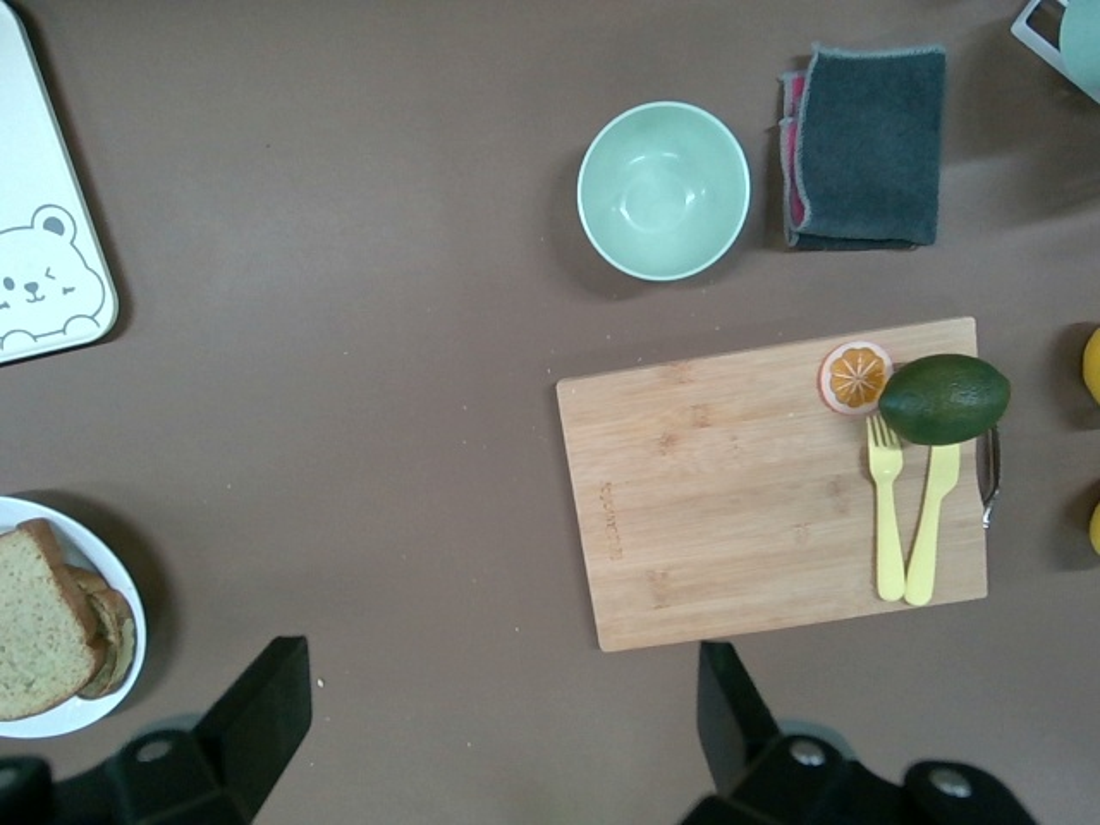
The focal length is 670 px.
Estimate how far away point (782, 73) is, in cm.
49.5
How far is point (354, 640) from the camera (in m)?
0.592
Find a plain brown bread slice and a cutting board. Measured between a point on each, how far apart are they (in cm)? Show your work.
Plain brown bread slice: pixel (52, 652), depth ~ 53.2 cm
Cutting board: pixel (724, 490), depth ~ 54.1 cm
Gap across the image ~ 55.9 cm
Depth gap = 54.1 - 53.2 = 0.9 cm
Distance = sqrt(gap across the image**2 + depth gap**2) = sqrt(55.9**2 + 0.9**2) = 55.9 cm
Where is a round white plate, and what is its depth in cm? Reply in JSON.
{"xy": [86, 550], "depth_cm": 55.1}
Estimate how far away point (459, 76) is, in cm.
50.2
